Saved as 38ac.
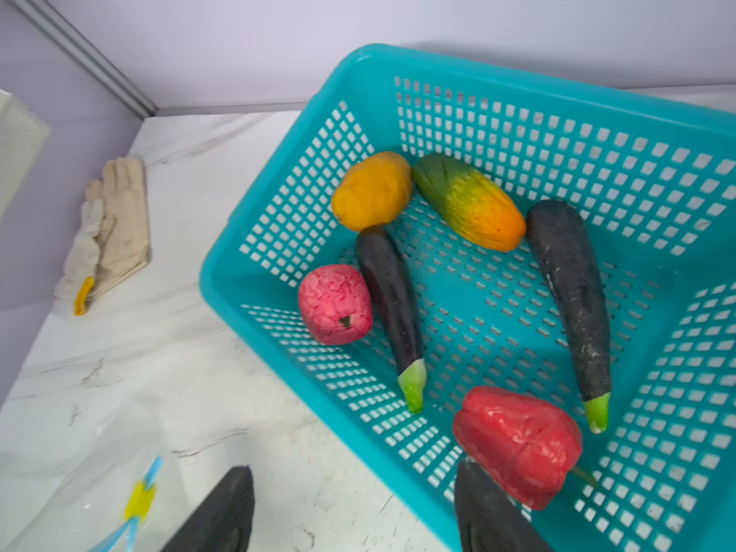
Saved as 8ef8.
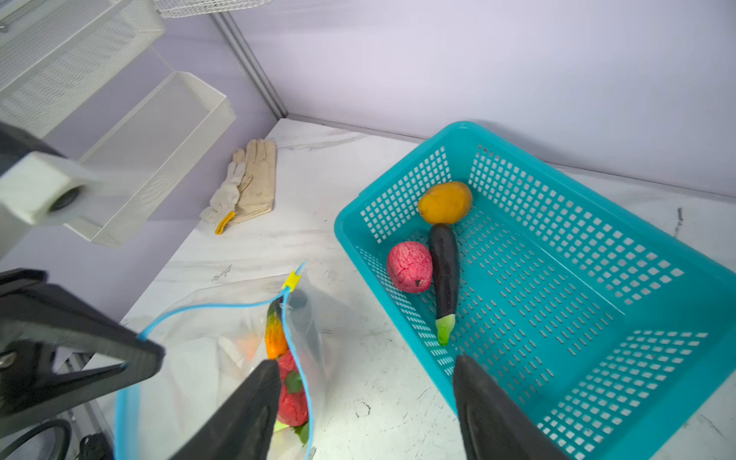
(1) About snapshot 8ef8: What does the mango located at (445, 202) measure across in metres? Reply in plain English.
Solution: 0.081 meters wide.
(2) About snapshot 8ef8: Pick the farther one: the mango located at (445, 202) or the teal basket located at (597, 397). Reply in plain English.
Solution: Looks like the mango.
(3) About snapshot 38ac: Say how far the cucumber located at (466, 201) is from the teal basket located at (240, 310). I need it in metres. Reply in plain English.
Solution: That's roughly 0.206 meters.
